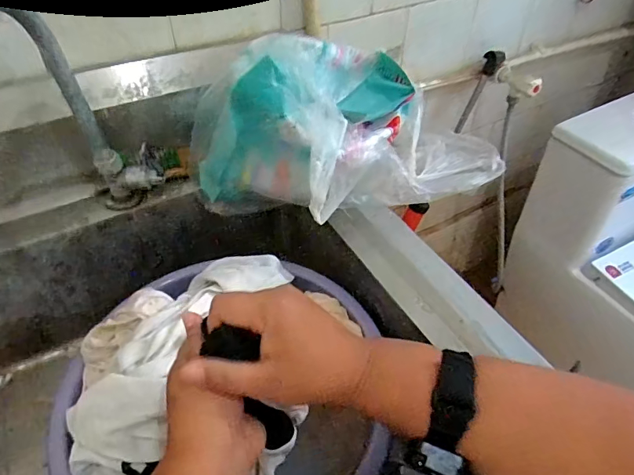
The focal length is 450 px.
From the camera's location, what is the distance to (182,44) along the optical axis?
22.95 inches

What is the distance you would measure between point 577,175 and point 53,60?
2.873 ft

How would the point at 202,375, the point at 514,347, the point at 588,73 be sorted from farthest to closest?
1. the point at 588,73
2. the point at 514,347
3. the point at 202,375

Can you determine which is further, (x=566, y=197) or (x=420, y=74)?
(x=566, y=197)

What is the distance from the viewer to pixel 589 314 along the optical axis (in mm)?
928

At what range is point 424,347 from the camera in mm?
317

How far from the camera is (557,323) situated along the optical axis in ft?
3.21

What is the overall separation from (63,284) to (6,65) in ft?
0.88

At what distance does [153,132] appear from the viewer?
1.875 feet

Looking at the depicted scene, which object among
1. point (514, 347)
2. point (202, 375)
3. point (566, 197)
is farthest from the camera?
point (566, 197)

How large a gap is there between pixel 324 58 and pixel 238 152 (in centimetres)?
15.9

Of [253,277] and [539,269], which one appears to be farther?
[539,269]

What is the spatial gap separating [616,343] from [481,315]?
652mm

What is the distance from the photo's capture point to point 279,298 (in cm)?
30.8

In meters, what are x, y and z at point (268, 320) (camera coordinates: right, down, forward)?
(-0.032, 0.056, 0.301)

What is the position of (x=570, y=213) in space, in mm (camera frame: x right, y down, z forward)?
(514, -49, 910)

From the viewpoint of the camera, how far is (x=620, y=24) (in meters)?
0.99

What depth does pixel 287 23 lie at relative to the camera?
629 millimetres

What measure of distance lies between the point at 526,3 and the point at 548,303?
0.62 m

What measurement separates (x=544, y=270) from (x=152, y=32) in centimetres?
87.2

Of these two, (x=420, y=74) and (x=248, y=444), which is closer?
(x=248, y=444)

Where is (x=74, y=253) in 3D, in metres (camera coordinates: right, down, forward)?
(-0.301, 0.020, 0.557)

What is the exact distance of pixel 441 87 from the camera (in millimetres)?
847
